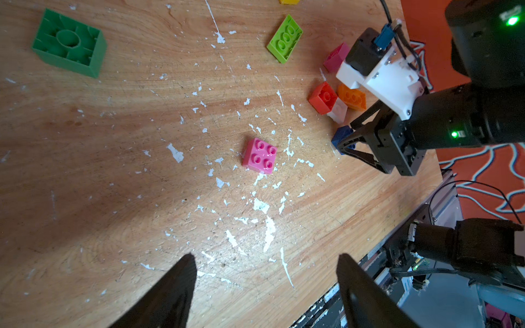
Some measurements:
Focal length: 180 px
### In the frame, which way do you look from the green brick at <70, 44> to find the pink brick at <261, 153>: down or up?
down

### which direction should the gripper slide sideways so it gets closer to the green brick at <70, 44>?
left

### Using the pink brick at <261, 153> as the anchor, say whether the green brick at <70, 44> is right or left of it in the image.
left

